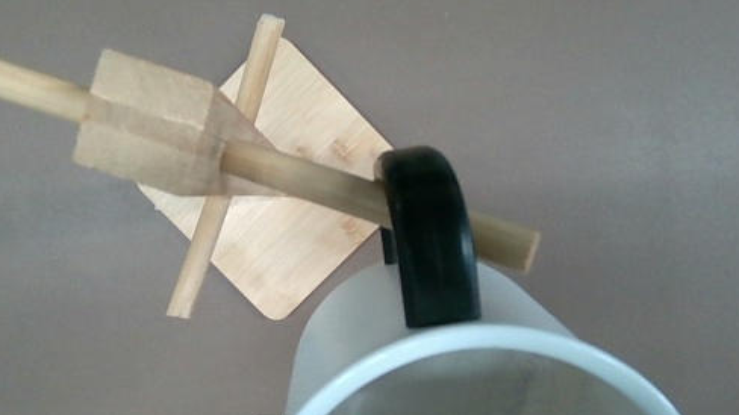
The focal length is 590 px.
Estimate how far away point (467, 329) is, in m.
0.12
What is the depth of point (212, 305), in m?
0.47
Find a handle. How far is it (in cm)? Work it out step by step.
Location: (429, 237)
Edges: (418, 147), (447, 322)
Span in the image = sqrt((447 - 418)^2 + (322 - 147)^2) = 177 px
Actual span: about 3.9 cm
Depth = focal length * actual span / span in the image = 590 * 3.9 / 177 = 13.0 cm
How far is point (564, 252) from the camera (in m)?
0.46
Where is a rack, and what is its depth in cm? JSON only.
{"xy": [176, 146], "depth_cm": 13.2}
